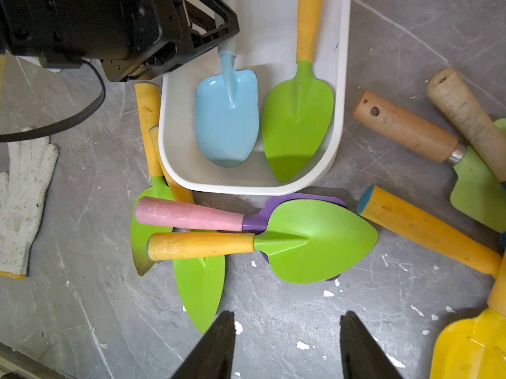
<question>If a person looks straight into the lens, is the pink handle at <155, 211> on their left side relative to the green shovel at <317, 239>?</question>
<answer>no</answer>
<question>If the camera had to dodge the pink handle at <155, 211>, which way should it dodge, left or right?</question>
<answer>right</answer>
